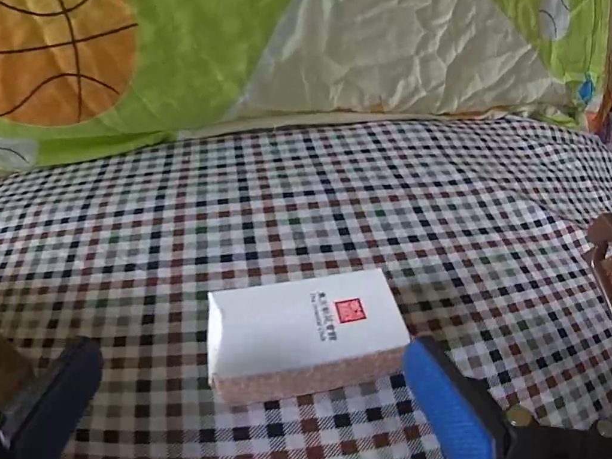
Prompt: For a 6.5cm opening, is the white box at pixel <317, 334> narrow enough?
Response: yes

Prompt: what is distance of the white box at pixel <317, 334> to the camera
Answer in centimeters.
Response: 13.3

